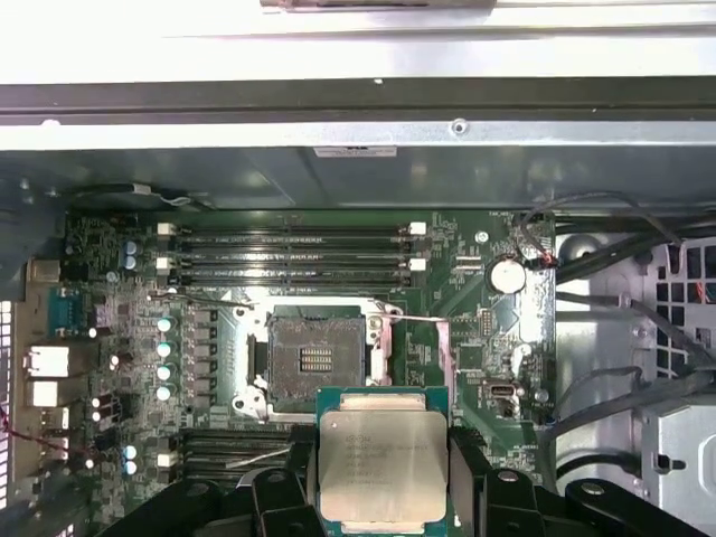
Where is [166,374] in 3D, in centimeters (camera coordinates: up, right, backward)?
(-6.0, -11.6, -26.5)

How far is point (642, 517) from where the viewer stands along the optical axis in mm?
91

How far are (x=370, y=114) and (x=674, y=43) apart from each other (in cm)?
28.1

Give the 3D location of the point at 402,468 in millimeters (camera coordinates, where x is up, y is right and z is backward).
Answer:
(-63, 14, -143)

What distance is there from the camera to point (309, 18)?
0.300 meters

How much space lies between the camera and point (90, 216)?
279 mm

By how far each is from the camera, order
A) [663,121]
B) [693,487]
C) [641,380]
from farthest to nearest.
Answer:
[641,380], [693,487], [663,121]

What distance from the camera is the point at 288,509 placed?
9.2 centimetres

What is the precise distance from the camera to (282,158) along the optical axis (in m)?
0.169

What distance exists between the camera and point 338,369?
266 millimetres

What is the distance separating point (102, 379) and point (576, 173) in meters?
0.289

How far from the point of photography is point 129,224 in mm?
277

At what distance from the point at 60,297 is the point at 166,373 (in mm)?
83

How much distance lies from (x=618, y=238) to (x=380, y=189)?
0.163m

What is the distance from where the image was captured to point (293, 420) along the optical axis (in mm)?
269

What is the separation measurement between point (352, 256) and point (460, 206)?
7.1 cm

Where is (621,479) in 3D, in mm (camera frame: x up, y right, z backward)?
(-128, 164, -272)

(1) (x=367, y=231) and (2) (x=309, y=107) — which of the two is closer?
(2) (x=309, y=107)

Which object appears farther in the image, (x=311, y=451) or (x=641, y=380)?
(x=641, y=380)

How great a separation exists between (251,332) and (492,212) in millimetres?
164

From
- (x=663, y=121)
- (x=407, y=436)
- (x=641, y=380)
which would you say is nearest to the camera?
(x=663, y=121)

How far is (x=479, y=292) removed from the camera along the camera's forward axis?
0.267 metres

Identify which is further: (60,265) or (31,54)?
(31,54)
